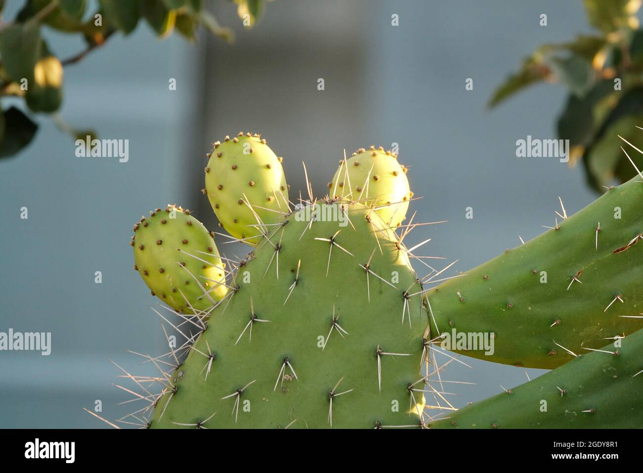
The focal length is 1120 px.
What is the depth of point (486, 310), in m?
0.68
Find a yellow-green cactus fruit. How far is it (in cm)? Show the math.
Position in the image: (246, 186)
Edges: (237, 135), (255, 242)
Apparent size = sqrt((255 - 237)^2 + (242 - 135)^2) = 109 px
Real size: about 6.8 cm
Distance from the camera = focal length * real size / apparent size = 1120 * 6.8 / 109 = 69.9 cm
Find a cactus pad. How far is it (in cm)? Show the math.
Position in the image: (308, 335)
Edges: (152, 426), (413, 271)
Apparent size = sqrt((413 - 152)^2 + (426 - 271)^2) = 304 px
Real size: about 17.4 cm
Distance from the camera = focal length * real size / apparent size = 1120 * 17.4 / 304 = 64.1 cm
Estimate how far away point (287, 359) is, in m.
0.64
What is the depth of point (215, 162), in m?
0.70
